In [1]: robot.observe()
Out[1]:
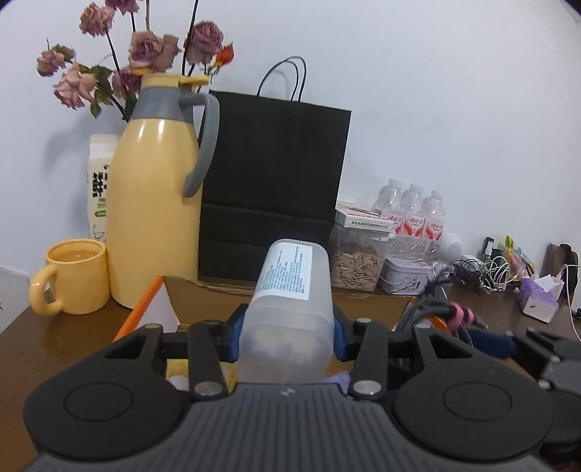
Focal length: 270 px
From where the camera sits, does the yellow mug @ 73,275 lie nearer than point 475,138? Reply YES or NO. YES.
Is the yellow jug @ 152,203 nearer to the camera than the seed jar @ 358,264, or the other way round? yellow jug
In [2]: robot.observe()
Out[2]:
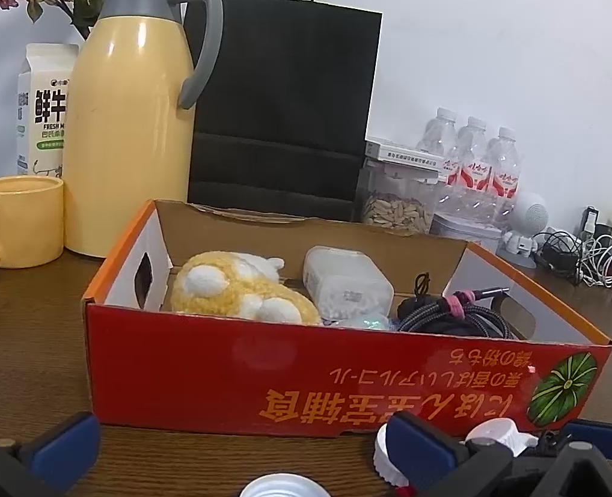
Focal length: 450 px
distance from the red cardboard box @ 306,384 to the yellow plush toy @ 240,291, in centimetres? 8
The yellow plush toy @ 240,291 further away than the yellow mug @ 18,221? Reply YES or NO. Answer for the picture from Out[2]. NO.
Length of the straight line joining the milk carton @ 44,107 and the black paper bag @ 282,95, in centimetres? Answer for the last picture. 29
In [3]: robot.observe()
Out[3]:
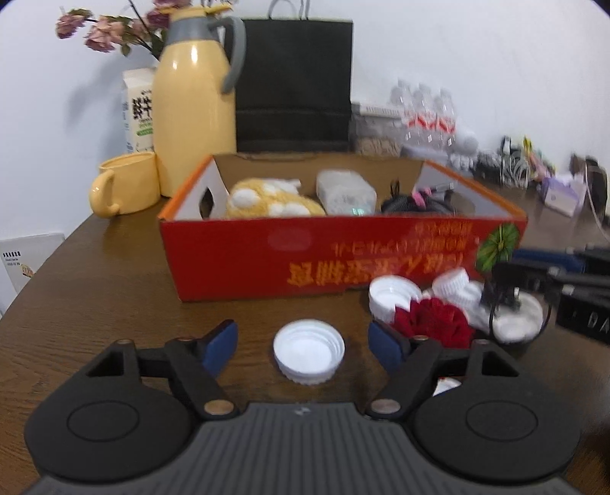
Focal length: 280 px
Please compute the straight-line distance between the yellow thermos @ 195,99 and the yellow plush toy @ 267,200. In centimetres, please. 23
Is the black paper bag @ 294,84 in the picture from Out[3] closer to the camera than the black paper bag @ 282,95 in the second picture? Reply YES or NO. YES.
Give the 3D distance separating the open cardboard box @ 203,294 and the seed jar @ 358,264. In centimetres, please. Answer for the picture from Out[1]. 30
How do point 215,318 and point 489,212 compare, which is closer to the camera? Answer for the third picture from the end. point 215,318
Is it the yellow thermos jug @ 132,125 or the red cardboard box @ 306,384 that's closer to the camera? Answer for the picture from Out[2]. red cardboard box
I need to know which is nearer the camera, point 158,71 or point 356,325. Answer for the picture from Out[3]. point 356,325
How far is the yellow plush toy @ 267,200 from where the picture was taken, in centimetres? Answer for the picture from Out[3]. 25
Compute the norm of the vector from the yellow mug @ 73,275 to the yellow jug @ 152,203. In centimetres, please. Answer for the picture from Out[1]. 14
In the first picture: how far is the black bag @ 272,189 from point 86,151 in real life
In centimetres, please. 46
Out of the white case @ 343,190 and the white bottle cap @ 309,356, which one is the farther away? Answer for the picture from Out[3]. white case
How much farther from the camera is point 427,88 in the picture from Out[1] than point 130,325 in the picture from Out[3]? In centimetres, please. 35
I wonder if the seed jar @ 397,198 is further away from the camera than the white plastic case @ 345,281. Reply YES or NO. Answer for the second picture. YES.
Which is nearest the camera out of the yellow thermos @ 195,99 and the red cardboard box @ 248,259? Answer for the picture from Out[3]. red cardboard box
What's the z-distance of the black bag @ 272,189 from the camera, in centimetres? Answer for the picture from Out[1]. 45
